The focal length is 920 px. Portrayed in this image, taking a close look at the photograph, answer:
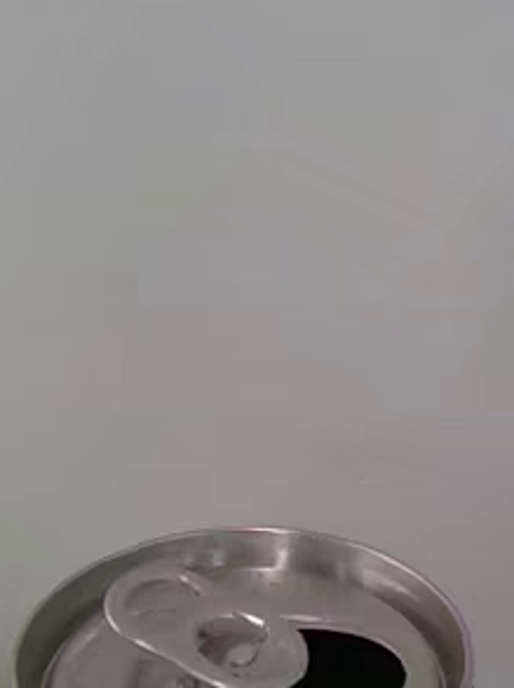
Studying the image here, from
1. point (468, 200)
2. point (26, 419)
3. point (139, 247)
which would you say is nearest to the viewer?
point (468, 200)

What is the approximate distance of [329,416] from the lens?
19.0 centimetres

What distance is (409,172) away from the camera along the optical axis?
0.16 m

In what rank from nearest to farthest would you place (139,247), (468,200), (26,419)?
(468,200) < (139,247) < (26,419)

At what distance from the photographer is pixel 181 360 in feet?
0.64

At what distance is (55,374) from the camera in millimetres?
208

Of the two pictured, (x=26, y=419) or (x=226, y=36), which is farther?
(x=26, y=419)

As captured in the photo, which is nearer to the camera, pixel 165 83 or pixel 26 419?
pixel 165 83

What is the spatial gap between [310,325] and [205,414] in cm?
3.4

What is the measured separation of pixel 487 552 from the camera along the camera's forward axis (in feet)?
0.63

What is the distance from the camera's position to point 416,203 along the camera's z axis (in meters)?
0.17

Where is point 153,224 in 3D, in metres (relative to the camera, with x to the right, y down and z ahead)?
(-0.020, -0.023, 0.184)

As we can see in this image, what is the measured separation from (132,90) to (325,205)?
4.1 centimetres

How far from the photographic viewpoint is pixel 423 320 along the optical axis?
0.17 metres

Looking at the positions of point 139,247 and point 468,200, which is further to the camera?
point 139,247

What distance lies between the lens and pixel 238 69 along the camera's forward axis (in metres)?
0.17

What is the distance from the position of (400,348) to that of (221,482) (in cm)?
5.5

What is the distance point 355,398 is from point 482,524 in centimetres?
3.8

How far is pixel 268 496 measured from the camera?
0.20m

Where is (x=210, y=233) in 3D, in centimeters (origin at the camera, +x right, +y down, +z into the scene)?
(-0.9, -2.1, 18.1)

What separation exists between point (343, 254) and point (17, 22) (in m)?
0.07

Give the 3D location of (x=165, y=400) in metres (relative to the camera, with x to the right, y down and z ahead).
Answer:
(-0.020, 0.013, 0.202)

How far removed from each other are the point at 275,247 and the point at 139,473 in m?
0.07
